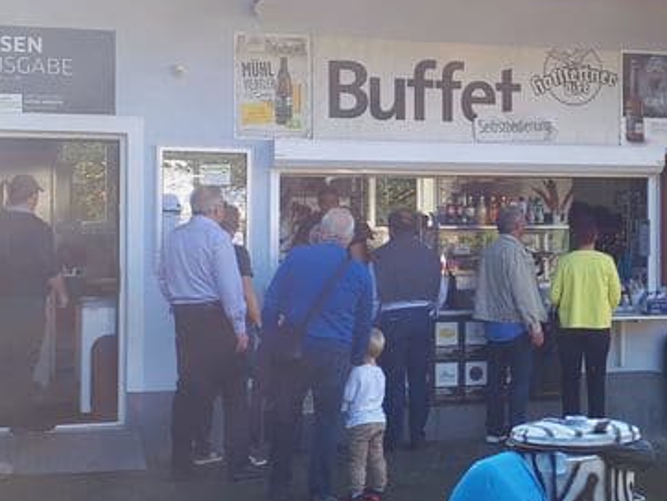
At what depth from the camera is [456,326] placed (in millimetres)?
11260

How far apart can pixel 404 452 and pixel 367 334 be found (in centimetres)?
225

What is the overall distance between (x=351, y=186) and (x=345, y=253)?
8.57ft

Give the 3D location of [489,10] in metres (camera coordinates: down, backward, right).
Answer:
(-1.87, -11.00, 1.21)

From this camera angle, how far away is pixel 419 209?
11.1m

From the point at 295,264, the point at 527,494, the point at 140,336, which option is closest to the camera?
the point at 527,494

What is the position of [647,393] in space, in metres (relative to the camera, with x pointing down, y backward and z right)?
(1.16, -11.37, 2.54)

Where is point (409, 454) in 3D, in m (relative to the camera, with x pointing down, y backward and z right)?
(1.49, -10.43, 0.56)

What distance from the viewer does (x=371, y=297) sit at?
8470mm

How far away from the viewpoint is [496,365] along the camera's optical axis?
420 inches

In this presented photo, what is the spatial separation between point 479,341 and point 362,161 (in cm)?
183

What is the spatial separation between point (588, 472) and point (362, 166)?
206 inches

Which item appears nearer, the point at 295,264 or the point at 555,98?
the point at 295,264

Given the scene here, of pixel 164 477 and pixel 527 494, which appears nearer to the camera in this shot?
pixel 527 494

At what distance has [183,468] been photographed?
9.38 metres

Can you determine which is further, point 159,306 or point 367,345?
point 159,306

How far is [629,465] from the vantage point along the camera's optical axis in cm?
576

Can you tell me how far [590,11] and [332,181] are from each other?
8.16ft

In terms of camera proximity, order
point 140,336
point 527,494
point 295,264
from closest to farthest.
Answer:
point 527,494
point 295,264
point 140,336

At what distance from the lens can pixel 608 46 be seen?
11.3m

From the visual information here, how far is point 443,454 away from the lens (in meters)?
10.5

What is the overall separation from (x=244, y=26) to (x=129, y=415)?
2889 millimetres

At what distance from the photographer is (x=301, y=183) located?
10.7 meters
